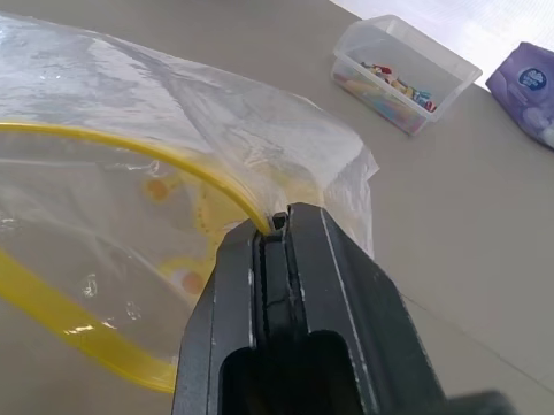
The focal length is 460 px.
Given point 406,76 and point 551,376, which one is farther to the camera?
point 406,76

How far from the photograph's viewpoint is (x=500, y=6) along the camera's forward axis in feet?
2.258

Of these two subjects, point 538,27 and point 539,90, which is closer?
point 539,90

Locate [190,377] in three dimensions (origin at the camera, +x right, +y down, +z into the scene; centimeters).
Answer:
(-1.2, 2.4, 6.3)

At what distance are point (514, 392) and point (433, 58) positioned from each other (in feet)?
1.070

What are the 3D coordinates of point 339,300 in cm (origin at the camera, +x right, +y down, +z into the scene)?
(0.9, 1.3, 6.6)

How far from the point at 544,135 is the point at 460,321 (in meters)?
0.338

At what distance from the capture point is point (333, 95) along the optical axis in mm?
378

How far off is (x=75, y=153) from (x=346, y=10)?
494 mm

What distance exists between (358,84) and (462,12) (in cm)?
44.3

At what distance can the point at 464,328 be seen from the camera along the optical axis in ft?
0.746

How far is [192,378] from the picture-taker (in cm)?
6.3

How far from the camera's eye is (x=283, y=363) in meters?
0.067

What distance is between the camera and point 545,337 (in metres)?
0.251

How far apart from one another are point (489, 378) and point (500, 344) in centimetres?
2.8

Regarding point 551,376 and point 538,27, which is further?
point 538,27

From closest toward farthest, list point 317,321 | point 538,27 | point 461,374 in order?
point 317,321 < point 461,374 < point 538,27

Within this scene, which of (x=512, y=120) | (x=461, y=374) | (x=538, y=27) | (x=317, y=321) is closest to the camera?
(x=317, y=321)

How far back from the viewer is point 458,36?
731 millimetres

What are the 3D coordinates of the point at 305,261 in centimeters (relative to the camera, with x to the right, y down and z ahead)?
(0.4, 0.8, 7.3)

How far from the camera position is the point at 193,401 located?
0.061m

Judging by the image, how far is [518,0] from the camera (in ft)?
2.214
